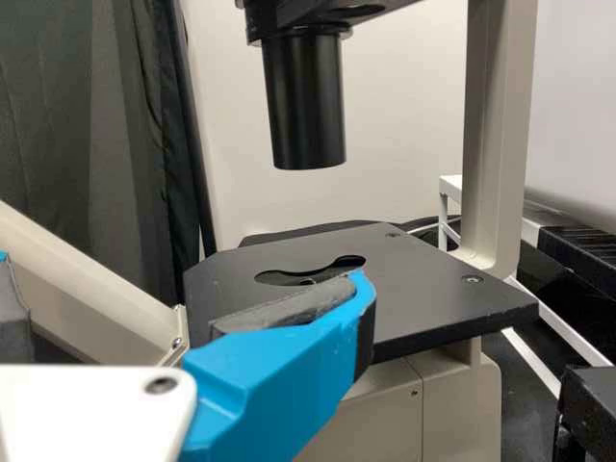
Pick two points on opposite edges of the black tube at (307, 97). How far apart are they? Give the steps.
Real size ≈ 4.4 cm
Edge pixels: (268, 97), (342, 97)
Size in pixels = 342 − 268 = 74 px
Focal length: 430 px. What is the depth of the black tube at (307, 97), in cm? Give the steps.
Distance = focal length × real size ÷ size in pixels = 430 × 4.4 ÷ 74 = 25.6 cm
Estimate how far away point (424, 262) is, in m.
0.296
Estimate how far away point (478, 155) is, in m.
0.303
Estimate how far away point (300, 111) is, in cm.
25.2
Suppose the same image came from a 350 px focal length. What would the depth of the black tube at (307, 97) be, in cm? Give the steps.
Distance = focal length × real size ÷ size in pixels = 350 × 4.4 ÷ 74 = 20.8 cm
